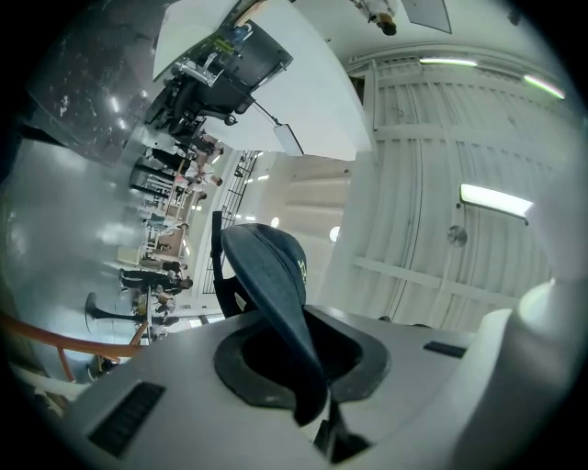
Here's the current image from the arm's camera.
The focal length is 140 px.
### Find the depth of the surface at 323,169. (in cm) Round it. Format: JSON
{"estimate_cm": 682}

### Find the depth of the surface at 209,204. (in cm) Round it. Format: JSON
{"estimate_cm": 589}

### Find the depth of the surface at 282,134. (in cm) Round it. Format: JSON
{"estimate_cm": 142}

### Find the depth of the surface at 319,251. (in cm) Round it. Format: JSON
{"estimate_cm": 594}

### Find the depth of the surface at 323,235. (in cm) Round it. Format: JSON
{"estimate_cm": 607}

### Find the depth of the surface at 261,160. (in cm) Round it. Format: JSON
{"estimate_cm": 748}

